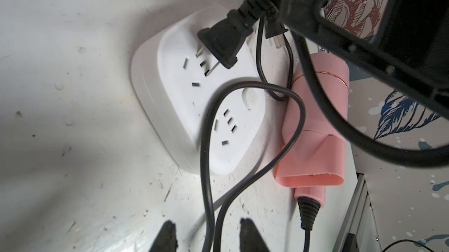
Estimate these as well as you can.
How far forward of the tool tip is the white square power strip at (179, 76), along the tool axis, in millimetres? Approximately 60 millimetres.
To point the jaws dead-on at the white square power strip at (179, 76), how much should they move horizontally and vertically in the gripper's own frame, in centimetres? The in-plane displacement from the gripper axis to the white square power strip at (179, 76) amounts to 1.6 centimetres to the left and 3.7 centimetres up.
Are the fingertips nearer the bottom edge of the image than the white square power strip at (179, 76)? Yes.
